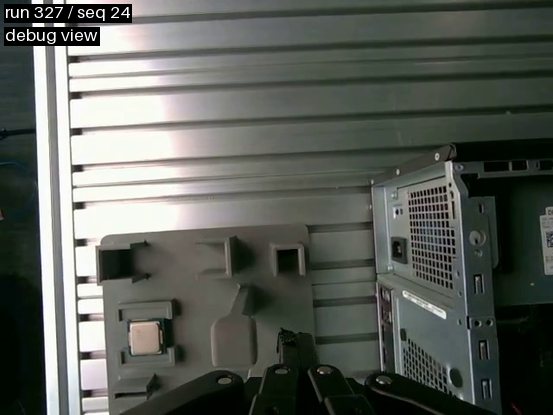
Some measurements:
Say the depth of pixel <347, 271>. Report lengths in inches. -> Roughly 14.5 in.
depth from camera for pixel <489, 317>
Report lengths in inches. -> Looks like 7.7 in.
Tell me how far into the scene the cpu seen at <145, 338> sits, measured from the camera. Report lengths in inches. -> The cpu seen at <145, 338> sits about 13.4 in away.
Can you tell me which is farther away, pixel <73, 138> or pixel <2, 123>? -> Pixel <2, 123> is the farther one.
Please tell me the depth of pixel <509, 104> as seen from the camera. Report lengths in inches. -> I'd estimate 14.9 in.
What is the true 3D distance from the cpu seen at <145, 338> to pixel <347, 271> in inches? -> The distance is about 8.7 in.
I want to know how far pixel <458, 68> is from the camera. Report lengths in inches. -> About 14.9 in from the camera.
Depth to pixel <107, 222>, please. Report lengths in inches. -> Roughly 14.4 in from the viewpoint.
